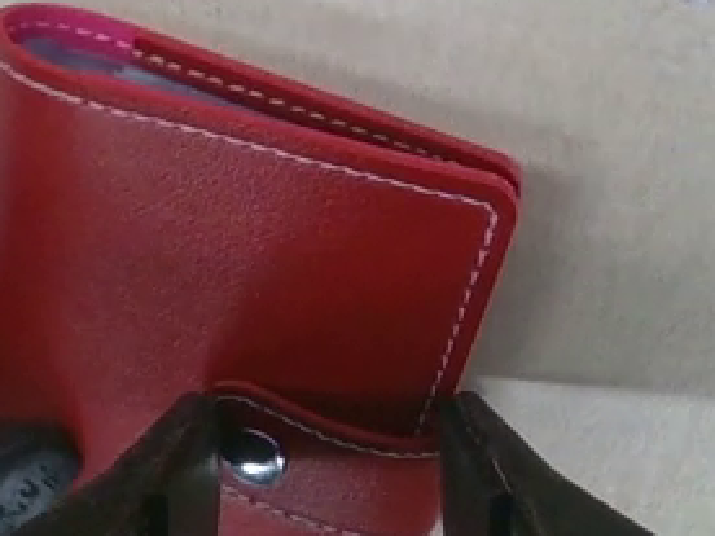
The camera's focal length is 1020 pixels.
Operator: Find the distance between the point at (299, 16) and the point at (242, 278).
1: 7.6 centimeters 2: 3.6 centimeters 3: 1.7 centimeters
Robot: 2
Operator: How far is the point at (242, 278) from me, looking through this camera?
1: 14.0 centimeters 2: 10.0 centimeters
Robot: 1
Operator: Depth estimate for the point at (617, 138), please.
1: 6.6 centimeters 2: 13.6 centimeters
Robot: 2
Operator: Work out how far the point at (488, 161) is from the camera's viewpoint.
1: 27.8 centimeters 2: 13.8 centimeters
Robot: 2
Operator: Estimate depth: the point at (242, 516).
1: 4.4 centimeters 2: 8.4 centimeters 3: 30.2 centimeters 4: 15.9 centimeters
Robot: 4
